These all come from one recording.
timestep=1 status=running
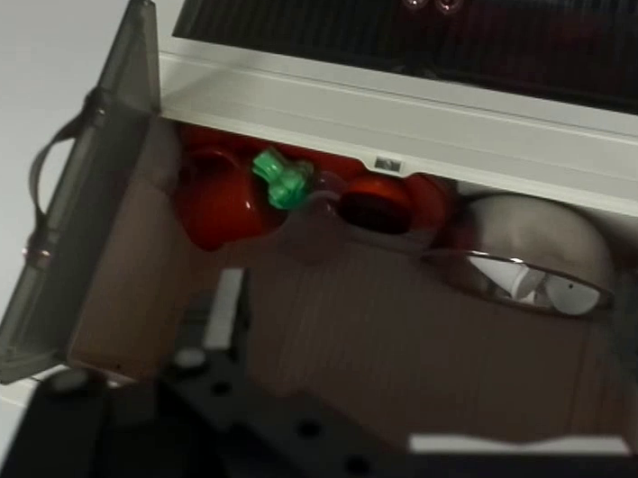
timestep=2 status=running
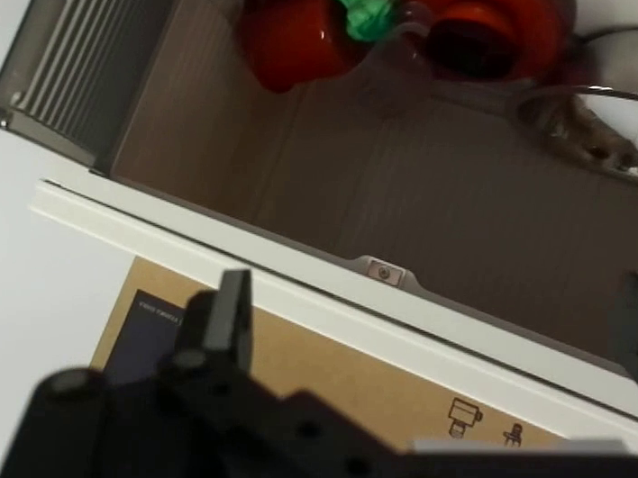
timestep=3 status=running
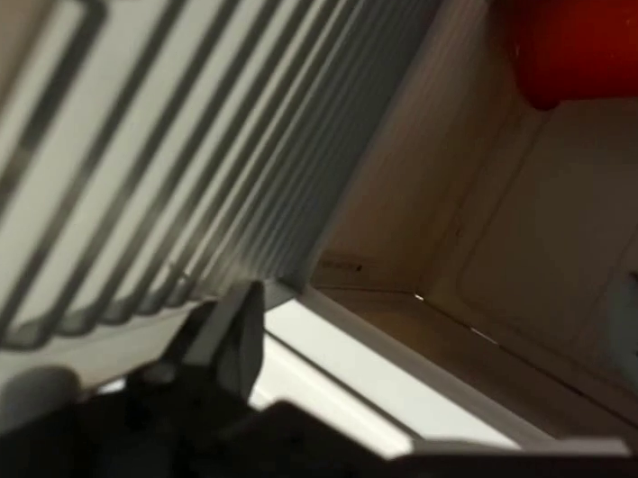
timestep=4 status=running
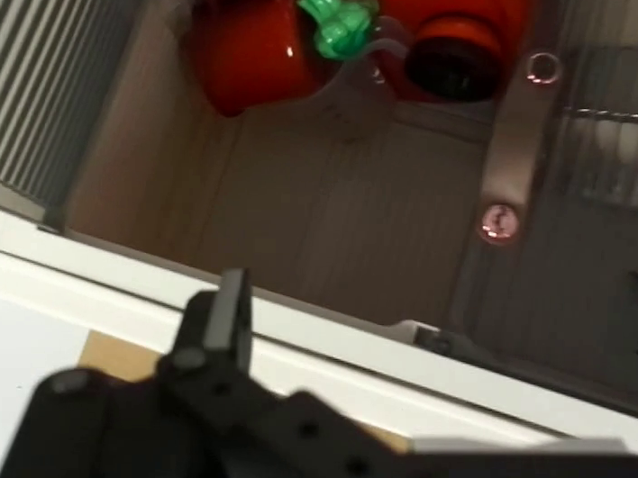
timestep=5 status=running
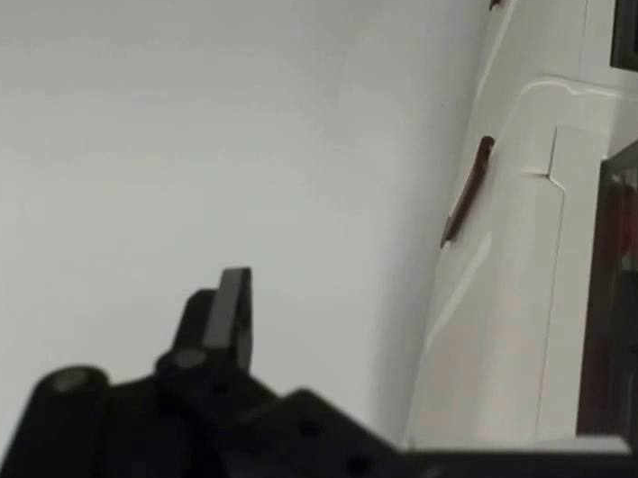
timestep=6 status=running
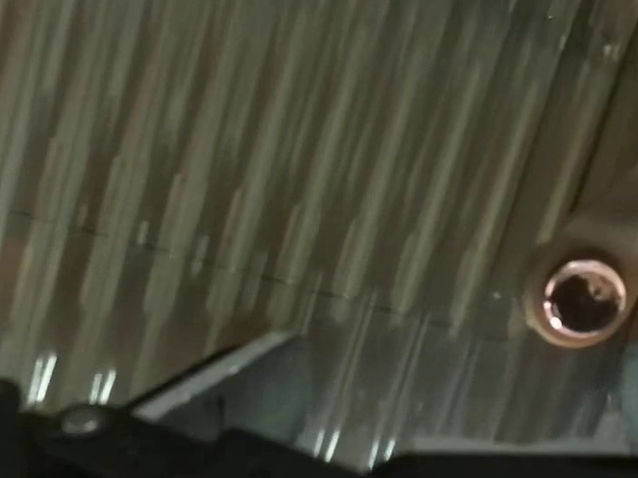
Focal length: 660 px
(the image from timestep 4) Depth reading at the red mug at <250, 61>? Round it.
approx. 18 in
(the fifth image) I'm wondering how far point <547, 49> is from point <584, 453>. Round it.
approx. 13 in
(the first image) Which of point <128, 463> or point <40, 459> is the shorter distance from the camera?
point <40, 459>
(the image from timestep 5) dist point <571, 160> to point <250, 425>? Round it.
approx. 12 in
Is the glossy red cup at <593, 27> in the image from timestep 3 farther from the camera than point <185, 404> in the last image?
yes
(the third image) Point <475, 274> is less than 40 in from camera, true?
yes
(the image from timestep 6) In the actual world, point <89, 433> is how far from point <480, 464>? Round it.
approx. 2 in
